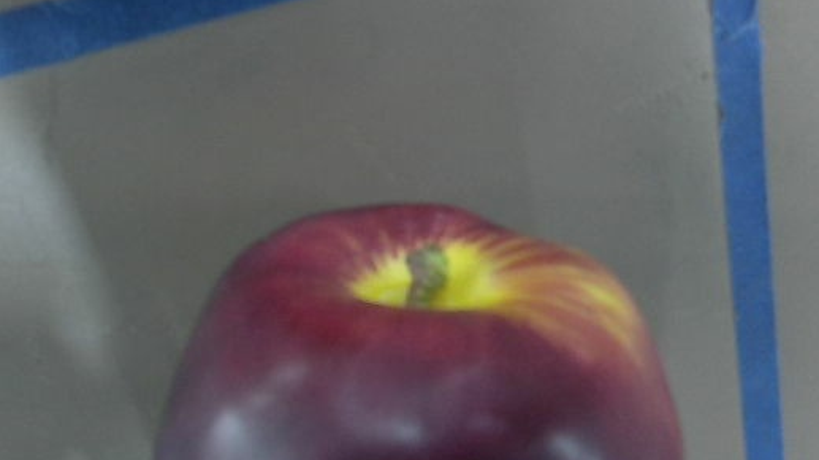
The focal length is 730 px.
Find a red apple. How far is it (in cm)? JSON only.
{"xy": [420, 410], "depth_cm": 10.8}
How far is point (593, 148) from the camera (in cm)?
14.4
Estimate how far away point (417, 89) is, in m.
0.135
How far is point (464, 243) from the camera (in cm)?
14.2
